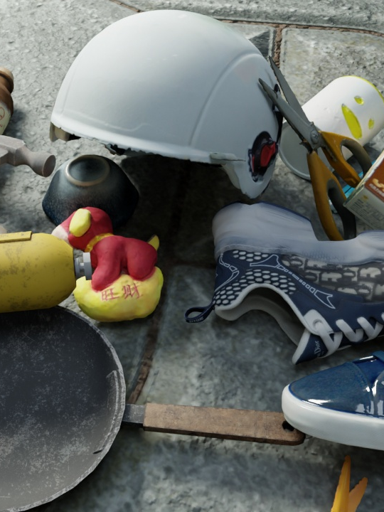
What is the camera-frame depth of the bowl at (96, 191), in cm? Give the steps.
Opposite edges: (42, 199), (139, 199)
Real size across the view ≈ 10.7 cm
Apparent size = 139 − 42 = 97 px
Focal length ≈ 650 px
Distance from the camera = focal length × real size ÷ apparent size = 650 × 10.7 ÷ 97 = 71.7 cm
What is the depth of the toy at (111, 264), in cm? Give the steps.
Opposite edges: (98, 208), (99, 321)
Real size across the view ≈ 11.4 cm
Apparent size = √((99 − 98)² + (321 − 208)²) = 113 px
Distance from the camera = focal length × real size ÷ apparent size = 650 × 11.4 ÷ 113 = 65.6 cm
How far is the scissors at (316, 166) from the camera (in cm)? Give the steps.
Opposite edges: (271, 58), (350, 239)
Real size across the view ≈ 19.8 cm
Apparent size = √((350 − 271)² + (239 − 58)²) = 197 px
Distance from the camera = focal length × real size ÷ apparent size = 650 × 19.8 ÷ 197 = 65.3 cm
